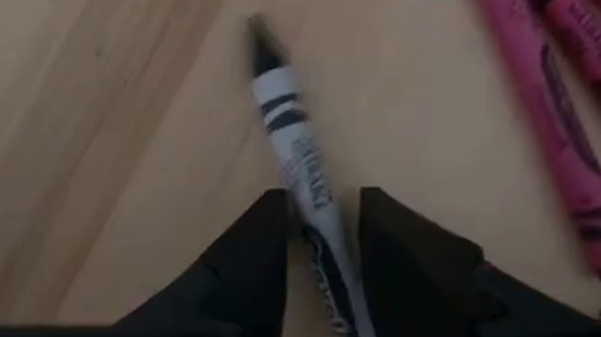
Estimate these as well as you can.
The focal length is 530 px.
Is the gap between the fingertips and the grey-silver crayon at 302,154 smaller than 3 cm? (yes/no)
Yes

